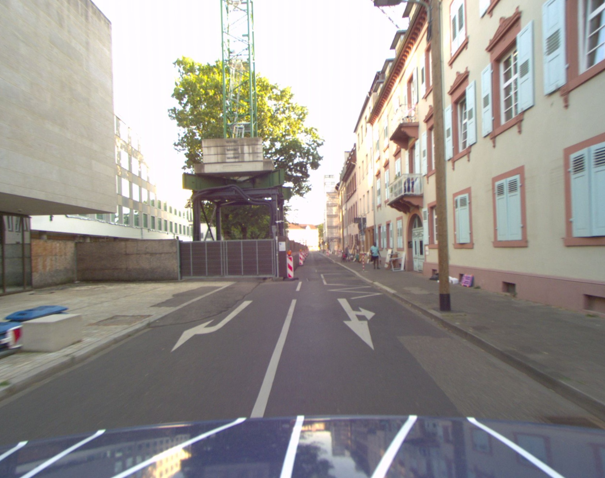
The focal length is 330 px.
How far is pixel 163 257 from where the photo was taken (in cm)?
1616

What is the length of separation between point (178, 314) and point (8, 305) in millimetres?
6142

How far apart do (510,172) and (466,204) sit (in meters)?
2.52

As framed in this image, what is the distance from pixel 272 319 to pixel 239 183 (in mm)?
17036

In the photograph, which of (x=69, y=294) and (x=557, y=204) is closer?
(x=557, y=204)

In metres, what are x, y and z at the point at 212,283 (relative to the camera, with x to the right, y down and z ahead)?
(-4.35, 2.14, 15.97)

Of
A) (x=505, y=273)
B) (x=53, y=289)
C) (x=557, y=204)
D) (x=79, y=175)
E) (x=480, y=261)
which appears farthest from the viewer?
(x=53, y=289)

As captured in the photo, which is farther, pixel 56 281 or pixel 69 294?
pixel 56 281

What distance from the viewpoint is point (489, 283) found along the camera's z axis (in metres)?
9.55

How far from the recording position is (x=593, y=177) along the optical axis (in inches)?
234

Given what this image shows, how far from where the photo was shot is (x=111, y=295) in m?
12.3

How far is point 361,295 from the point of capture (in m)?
11.4

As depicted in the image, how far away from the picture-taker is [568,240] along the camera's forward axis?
6652mm

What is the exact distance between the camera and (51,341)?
505 centimetres

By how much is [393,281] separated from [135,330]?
432 inches

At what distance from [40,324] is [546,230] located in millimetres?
10019

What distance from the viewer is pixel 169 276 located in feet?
53.0

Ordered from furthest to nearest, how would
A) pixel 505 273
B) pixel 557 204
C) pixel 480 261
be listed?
pixel 480 261
pixel 505 273
pixel 557 204

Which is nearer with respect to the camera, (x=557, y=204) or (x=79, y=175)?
(x=557, y=204)

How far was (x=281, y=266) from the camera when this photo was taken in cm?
1612

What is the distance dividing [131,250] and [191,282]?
10.7 ft

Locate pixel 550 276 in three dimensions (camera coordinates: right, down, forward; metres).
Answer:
(5.36, 0.83, 7.19)

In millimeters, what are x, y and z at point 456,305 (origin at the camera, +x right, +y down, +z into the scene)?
(4029, 1736, 8656)
